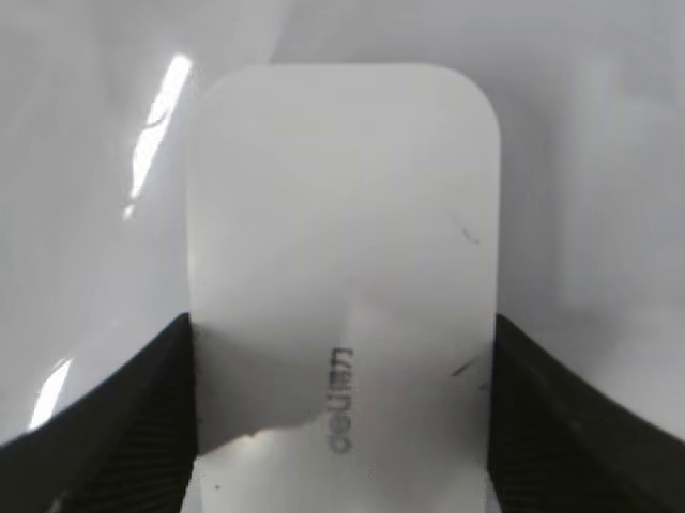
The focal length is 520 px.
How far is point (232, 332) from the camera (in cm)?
10.6
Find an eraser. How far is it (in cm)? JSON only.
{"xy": [344, 246], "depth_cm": 10.2}
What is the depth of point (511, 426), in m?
0.096
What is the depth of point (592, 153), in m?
0.120
